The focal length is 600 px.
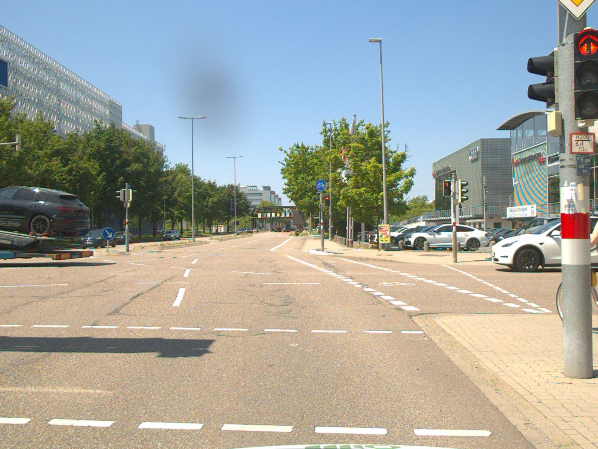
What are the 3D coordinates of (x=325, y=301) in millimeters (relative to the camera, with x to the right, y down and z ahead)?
(513, 1395, 11485)

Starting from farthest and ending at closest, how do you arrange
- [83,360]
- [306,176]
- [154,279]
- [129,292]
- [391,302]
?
[306,176] → [154,279] → [129,292] → [391,302] → [83,360]

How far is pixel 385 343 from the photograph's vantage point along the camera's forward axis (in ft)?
24.9

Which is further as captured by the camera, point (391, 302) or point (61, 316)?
point (391, 302)

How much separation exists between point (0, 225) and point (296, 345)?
19518mm

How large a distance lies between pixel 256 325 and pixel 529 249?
11549mm

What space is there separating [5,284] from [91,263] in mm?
8430

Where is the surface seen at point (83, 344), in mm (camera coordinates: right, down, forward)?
(-2632, 1396, 7500)

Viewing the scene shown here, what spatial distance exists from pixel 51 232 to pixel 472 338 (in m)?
17.4

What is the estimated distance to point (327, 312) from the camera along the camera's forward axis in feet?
33.4

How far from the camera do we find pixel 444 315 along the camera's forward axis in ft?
31.9

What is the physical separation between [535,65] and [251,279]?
35.3 feet

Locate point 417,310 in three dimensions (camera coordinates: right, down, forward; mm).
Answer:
(2017, 1403, 10242)

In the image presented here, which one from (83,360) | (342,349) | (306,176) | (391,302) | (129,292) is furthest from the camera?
(306,176)

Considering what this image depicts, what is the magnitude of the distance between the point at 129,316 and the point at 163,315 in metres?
0.52

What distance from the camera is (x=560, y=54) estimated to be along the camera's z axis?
615cm

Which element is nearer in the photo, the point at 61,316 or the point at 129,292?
the point at 61,316

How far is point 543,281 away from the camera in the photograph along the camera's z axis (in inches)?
587

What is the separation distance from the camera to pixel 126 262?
23.8 m

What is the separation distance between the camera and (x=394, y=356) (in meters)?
6.90

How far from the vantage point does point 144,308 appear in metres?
10.6

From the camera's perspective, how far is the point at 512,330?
8319 millimetres

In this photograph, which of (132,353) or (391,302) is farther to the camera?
(391,302)
